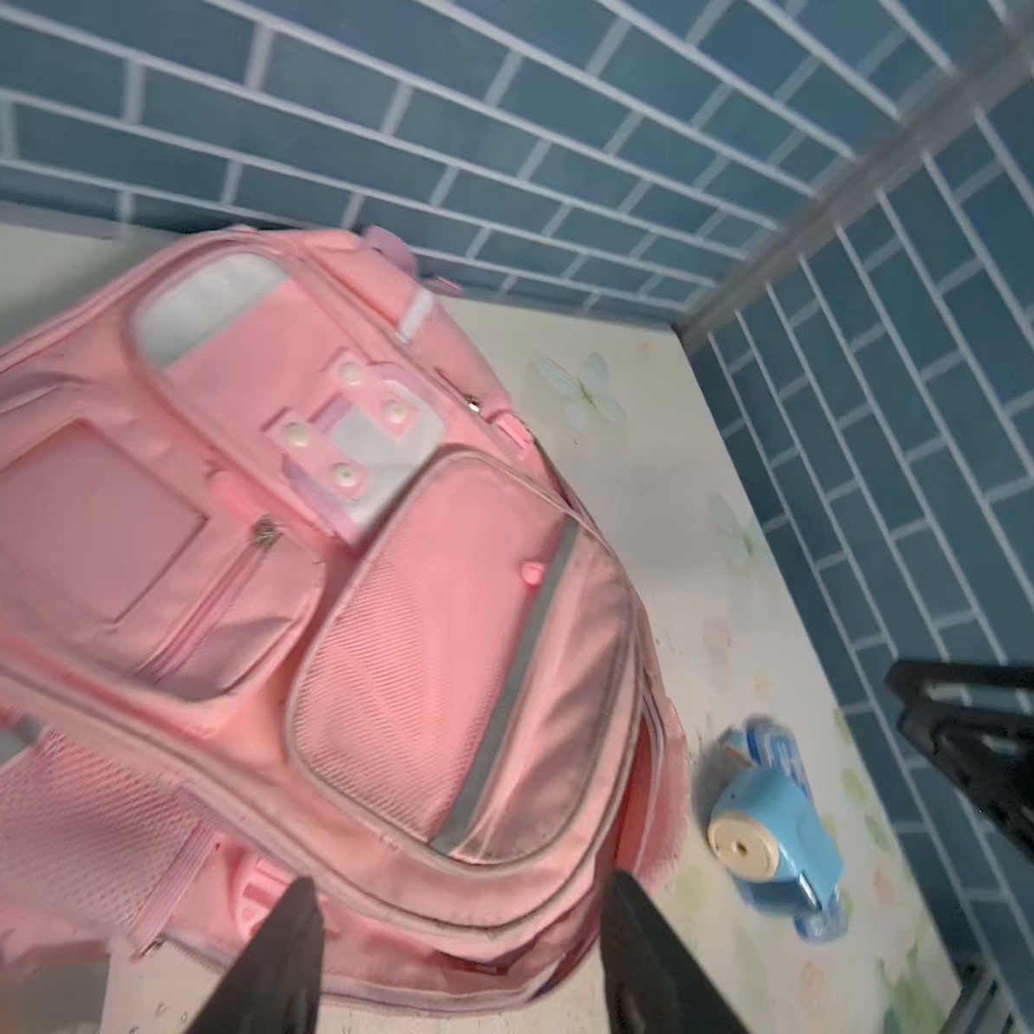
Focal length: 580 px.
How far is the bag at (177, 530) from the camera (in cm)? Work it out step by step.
True size ≈ 33.5 cm
Edges: (165, 940), (186, 238)
Size in the image = √((186 − 165)² + (940 − 238)²) = 702 px
Distance = focal length × true size ÷ size in the image = 580 × 33.5 ÷ 702 = 27.7 cm
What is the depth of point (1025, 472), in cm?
52.7
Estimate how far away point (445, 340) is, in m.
0.422
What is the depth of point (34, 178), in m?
0.360
